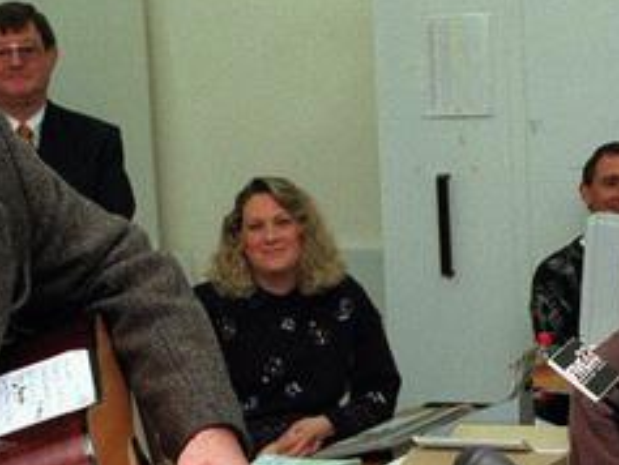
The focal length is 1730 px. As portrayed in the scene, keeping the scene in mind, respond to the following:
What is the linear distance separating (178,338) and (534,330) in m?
3.08

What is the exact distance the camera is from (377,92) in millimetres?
5289

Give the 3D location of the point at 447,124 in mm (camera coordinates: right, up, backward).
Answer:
(404, 317, -5045)

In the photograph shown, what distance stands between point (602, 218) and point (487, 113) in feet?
3.16

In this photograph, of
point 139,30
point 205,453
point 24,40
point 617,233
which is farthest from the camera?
point 139,30

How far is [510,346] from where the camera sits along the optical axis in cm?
501

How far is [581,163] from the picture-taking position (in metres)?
4.88

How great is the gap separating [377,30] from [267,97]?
3.27 ft

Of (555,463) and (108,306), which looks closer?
(108,306)

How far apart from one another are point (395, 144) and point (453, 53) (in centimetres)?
32

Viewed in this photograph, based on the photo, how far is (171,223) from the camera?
6.25 meters

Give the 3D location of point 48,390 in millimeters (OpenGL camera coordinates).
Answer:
(-258, -158, -1752)

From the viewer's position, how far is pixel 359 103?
588 centimetres

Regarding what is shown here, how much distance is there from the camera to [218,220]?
6188 mm

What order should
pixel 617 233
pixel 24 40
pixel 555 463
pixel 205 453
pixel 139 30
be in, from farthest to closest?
pixel 139 30 > pixel 24 40 > pixel 617 233 > pixel 555 463 > pixel 205 453

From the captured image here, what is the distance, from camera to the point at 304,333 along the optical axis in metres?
4.39

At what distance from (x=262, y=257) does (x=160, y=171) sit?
6.23 ft

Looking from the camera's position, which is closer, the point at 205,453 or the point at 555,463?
the point at 205,453

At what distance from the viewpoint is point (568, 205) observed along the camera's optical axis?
4.90 meters

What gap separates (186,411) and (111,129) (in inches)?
134

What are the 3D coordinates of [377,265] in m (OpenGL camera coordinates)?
(0.23, -0.11, -5.81)

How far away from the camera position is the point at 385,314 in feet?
18.2
